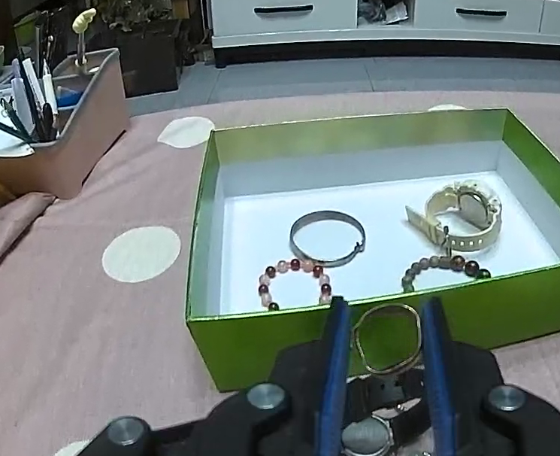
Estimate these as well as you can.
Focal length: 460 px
From where this photo was taken, how far away is the spot at pixel [469, 402] (centimeters)?
Roughly 7.8 cm
depth check: the spot at pixel [497, 294] vs the spot at pixel [52, 2], which is farther
The spot at pixel [52, 2]
How far into the scene is the spot at pixel [246, 405], counting from the camera (centimeters)?
Roughly 8.2 cm
Could you work out the distance between the spot at pixel [469, 402] and the spot at pixel [319, 312] (centimeters)?
Roughly 15.6 cm
How much depth separates the spot at pixel [483, 326] from the spot at pixel [360, 159] (centimeters)?
Roughly 15.5 cm
